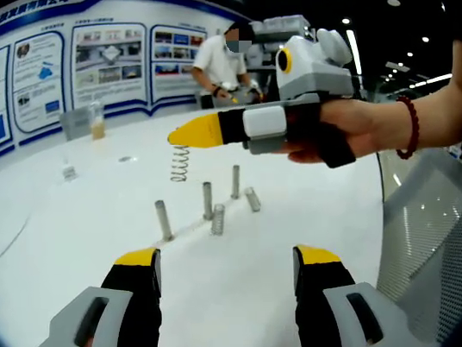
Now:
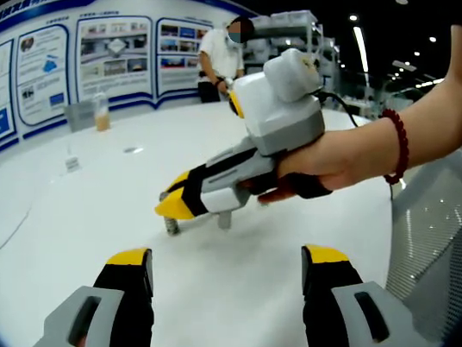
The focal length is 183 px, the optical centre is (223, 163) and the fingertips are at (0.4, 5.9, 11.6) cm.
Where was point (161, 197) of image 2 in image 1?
[157, 205]
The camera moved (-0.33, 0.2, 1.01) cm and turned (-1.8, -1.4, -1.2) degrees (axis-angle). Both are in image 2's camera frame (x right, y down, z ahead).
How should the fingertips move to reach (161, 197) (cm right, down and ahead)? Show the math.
Same point in image 1: (157, 205)
Lens distortion: small
Corrected for the turn = (157, 205) rotated by (1.8, 1.4, 1.2) degrees = (162, 197)
Disparity in x = 162 - 161 = 1 px, too small to triangulate
Estimated depth: about 18.8 cm
Right of the camera: about -6.7 cm
Down from the camera: about 3.7 cm
Offset = (right, down, depth) - fingertips = (-6.7, 3.7, 18.8) - (0.4, 5.9, 11.6) = (-7.1, -2.2, 7.2) cm
Between the fingers? no
